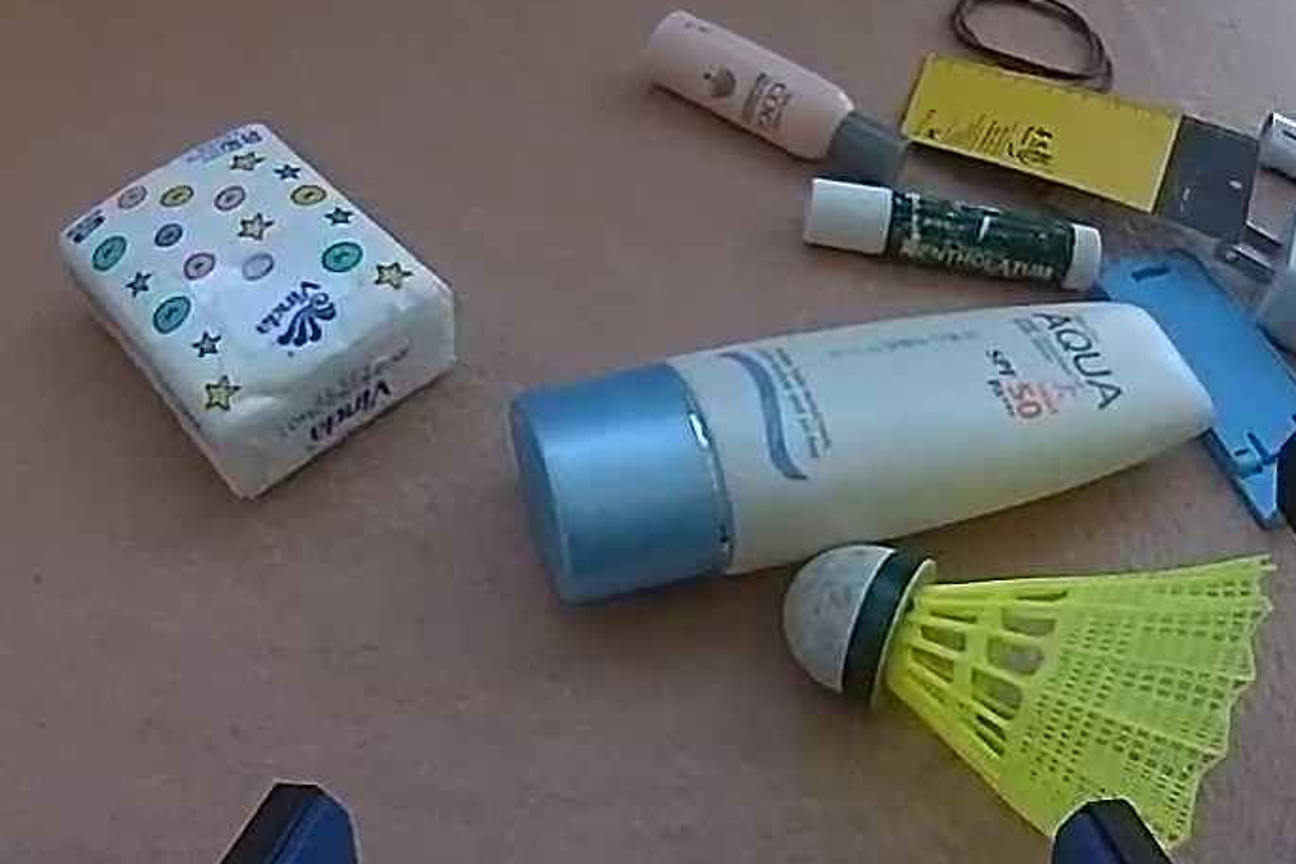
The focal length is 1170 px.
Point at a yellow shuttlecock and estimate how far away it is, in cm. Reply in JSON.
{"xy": [1054, 668], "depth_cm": 17.6}
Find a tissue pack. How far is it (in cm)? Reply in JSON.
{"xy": [256, 326], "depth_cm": 20.2}
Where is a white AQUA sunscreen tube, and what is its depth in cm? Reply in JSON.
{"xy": [850, 433], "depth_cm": 20.4}
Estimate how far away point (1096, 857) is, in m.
0.097
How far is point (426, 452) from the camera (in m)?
0.225
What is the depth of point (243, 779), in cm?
18.4
